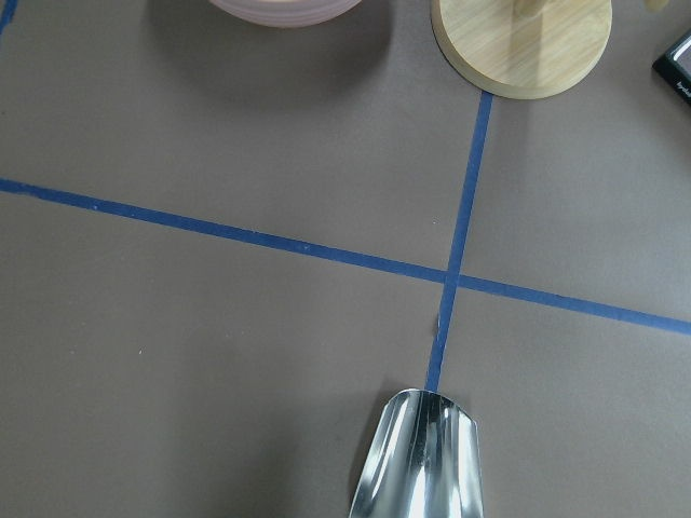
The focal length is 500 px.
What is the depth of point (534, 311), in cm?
39.9
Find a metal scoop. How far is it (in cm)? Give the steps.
Position in the image: (421, 472)
Edge pixels: (368, 453), (477, 453)
Size in pixels = 477 - 368 = 109 px
Physical size ~ 8.2 cm
Distance from the camera = focal length * physical size / size in pixels = 500 * 8.2 / 109 = 37.6 cm
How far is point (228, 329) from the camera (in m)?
0.390
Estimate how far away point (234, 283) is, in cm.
39.4
